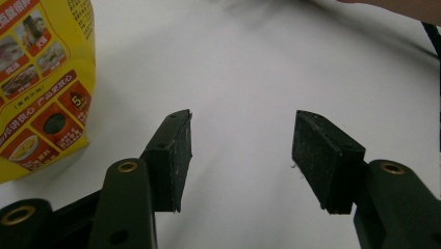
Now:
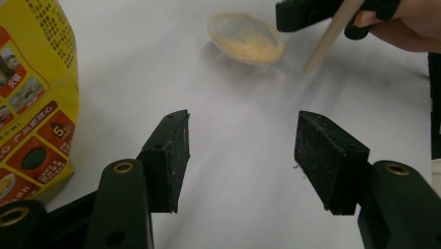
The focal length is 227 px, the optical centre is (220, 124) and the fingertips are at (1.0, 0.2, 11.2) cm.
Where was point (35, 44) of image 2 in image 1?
[60, 10]
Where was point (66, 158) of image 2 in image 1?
[82, 127]
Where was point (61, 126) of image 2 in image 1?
[79, 96]
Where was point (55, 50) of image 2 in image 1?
[76, 20]
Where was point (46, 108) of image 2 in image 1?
[66, 76]
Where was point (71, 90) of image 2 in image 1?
[88, 62]
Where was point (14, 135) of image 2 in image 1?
[37, 98]
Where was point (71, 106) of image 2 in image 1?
[88, 78]
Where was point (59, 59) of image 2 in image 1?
[80, 30]
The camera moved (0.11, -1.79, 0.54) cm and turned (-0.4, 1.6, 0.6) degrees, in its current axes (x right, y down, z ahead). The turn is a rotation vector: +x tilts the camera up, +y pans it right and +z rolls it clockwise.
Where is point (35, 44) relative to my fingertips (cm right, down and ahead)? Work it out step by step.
Match in image 1: (60, 10)
Lens distortion: small
Without the rotation = (60, 10) rotated by (0.4, -1.6, -0.6) degrees = (48, 7)
Disparity in y = 7 - 44 = -37 px
Pixels from centre = 7 - 124 = -117 px
Depth = (focal length × move down - pixels from centre × move ahead) / disparity = (227 × (-1.79) - (-117) × 0.54) / (-37) = (-406.33 - (-63.18)) / (-37) = -343.15 / (-37) = 9.3 cm
Right of the camera = (x - centre x) × depth / focal length = (35 - 220) × 9.3 / 227 = -7.6 cm
Down from the camera = (y - centre y) × depth / focal length = (44 - 124) × 9.3 / 227 = -3.3 cm
Offset = (right, down, depth) - fingertips = (-7.6, -3.3, 9.3) - (1.0, 0.2, 11.2) = (-8.6, -3.5, -1.9) cm
Between the fingers? no
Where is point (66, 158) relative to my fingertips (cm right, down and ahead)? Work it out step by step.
Match in image 1: (82, 127)
Lens distortion: small
Without the rotation = (82, 127) rotated by (0.4, -1.6, -0.6) degrees = (73, 127)
Disparity in y = 127 - 158 = -31 px
Pixels from centre = 127 - 124 = 3 px
Depth = (focal length × move down - pixels from centre × move ahead) / disparity = (227 × (-1.79) - 3 × 0.54) / (-31) = (-406.33 - 1.62) / (-31) = -407.95 / (-31) = 13.2 cm
Right of the camera = (x - centre x) × depth / focal length = (66 - 220) × 13.2 / 227 = -9.0 cm
Down from the camera = (y - centre y) × depth / focal length = (158 - 124) × 13.2 / 227 = 2.0 cm
Offset = (right, down, depth) - fingertips = (-9.0, 2.0, 13.2) - (1.0, 0.2, 11.2) = (-10.0, 1.8, 2.0) cm
Between the fingers? no
